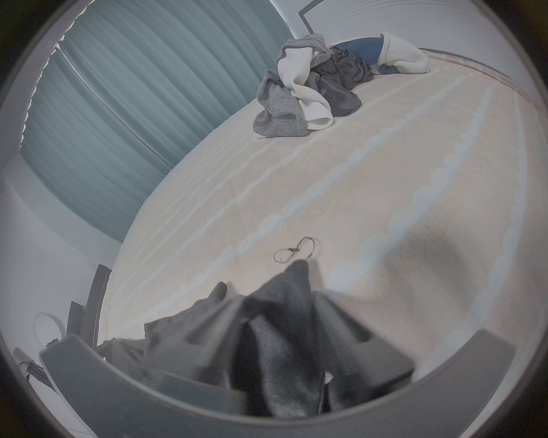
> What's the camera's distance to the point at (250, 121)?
Roughly 17.4in from the viewpoint.
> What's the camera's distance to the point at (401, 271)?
Roughly 2.7in from the viewpoint.
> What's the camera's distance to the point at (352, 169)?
Roughly 5.0in from the viewpoint.
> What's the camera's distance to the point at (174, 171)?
Roughly 33.5in from the viewpoint.
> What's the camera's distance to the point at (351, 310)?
Roughly 2.9in from the viewpoint.
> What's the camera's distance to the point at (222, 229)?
Roughly 7.1in from the viewpoint.
